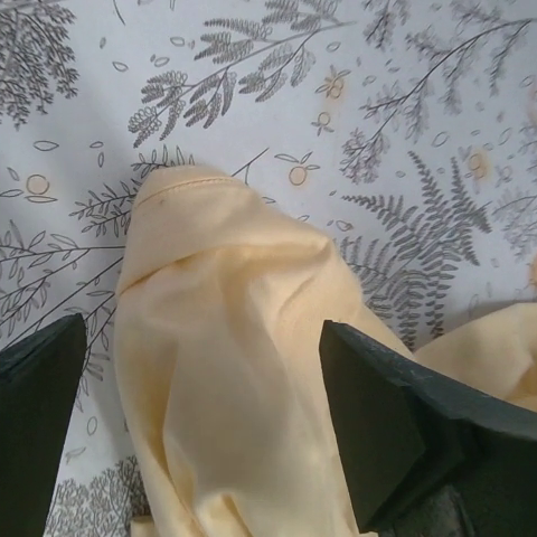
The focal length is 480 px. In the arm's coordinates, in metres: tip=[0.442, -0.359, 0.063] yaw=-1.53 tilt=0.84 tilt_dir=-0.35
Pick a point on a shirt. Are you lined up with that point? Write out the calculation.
Shirt: pixel (226, 324)
Where the gripper would land, going straight down: (191, 327)
Offset right in the picture ≈ 0.012 m
Offset up in the picture ≈ 0.000 m
Picture right, in the arm's axes = (cos(yaw), sin(yaw)) = (cos(-1.53), sin(-1.53)) = (0.041, -0.999)
Picture up, in the arm's axes = (-sin(yaw), cos(yaw)) = (0.999, 0.041)
Move = offset right * picture right + offset up * picture up = 0.012 * (0.041, -0.999) + 0.000 * (0.999, 0.041) = (0.000, -0.012) m
New position = tip + move = (0.442, -0.359) + (0.000, -0.012) = (0.442, -0.371) m
Distance to move = sqrt(0.000^2 + (-0.012)^2) = 0.012 m
Lined up (within 0.02 m)? 0.012 < 0.02, so yes
